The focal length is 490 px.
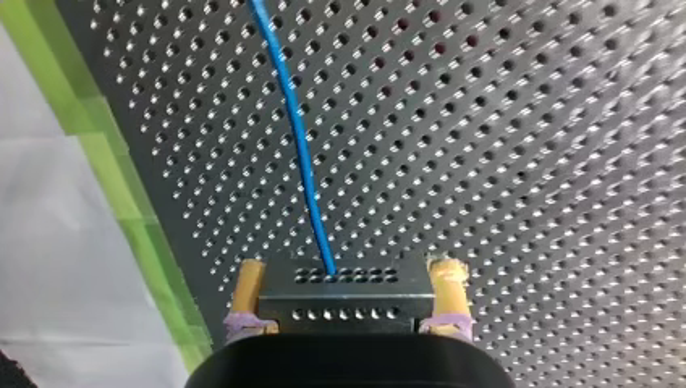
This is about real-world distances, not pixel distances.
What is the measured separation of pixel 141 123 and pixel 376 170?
186 mm

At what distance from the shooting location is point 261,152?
1.225 ft

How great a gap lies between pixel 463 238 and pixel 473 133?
0.09m

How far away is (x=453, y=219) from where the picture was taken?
37.7 centimetres

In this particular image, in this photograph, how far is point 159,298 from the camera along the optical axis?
1.555 ft

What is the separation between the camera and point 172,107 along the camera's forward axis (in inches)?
14.60

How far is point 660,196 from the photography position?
33.9cm

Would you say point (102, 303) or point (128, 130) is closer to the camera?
point (128, 130)

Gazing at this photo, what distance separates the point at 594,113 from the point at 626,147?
0.117ft

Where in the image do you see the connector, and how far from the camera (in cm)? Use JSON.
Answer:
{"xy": [343, 299], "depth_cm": 11.0}

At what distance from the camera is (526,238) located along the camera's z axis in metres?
0.37

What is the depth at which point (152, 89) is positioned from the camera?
1.192ft

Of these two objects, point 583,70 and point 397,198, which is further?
point 397,198

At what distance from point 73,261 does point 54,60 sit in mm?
202

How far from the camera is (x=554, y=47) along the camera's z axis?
30.2cm

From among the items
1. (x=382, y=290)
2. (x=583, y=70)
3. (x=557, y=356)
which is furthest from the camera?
(x=557, y=356)

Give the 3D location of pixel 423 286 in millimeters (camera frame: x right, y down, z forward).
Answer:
(18, 18, 112)

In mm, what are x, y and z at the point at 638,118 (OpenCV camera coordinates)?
(188, -57, 313)
